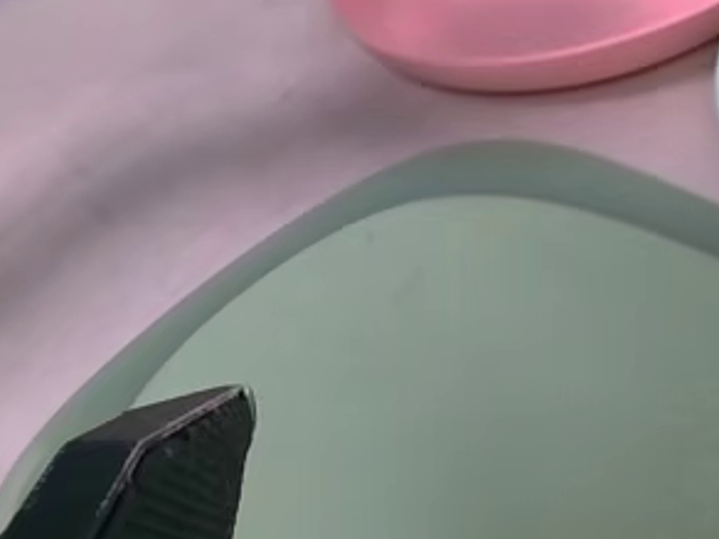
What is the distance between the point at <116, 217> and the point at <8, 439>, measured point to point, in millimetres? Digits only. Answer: 99
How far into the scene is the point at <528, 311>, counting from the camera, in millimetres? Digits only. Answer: 256
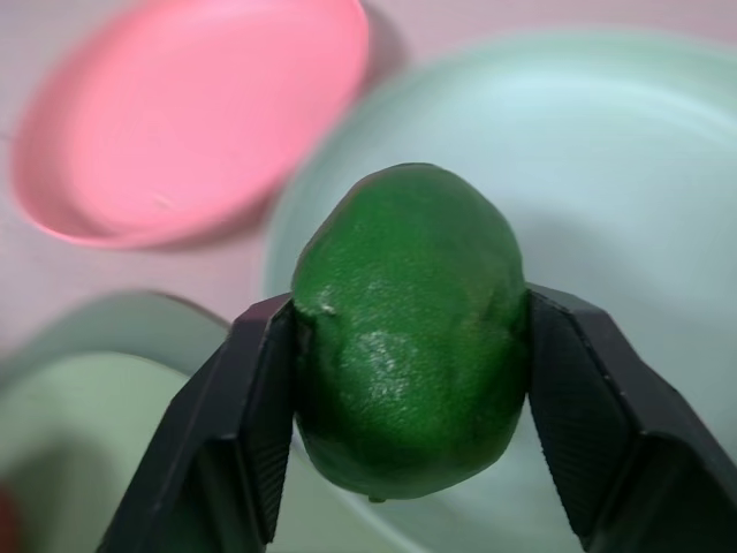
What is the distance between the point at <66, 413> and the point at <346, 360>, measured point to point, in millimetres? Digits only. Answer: 154
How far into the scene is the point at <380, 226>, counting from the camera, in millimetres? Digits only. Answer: 86
